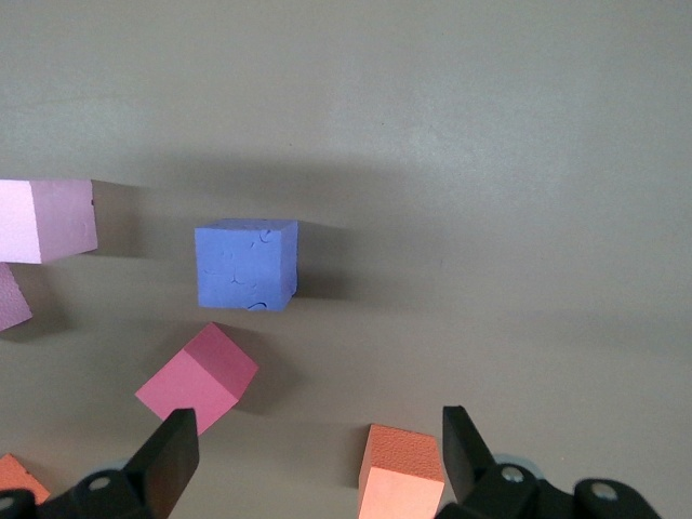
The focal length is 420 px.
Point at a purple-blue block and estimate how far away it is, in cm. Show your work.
Location: (245, 256)
Edge pixels: (197, 264), (296, 264)
Span in pixels = 296 - 197 = 99 px
True span ≈ 7.6 cm
Distance = focal length * true span / span in pixels = 420 * 7.6 / 99 = 32.2 cm
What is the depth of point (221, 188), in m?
0.344
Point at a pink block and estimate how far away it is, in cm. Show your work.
Location: (210, 373)
Edge pixels: (174, 356), (226, 411)
Span in pixels = sqrt((226 - 174)^2 + (411 - 356)^2) = 76 px
True span ≈ 5.8 cm
Distance = focal length * true span / span in pixels = 420 * 5.8 / 76 = 32.1 cm
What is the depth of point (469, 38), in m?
0.308
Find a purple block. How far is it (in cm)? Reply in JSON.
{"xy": [15, 313], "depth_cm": 36.5}
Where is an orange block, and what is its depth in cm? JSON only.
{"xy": [402, 480], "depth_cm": 32.7}
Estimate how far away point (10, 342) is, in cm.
38.8
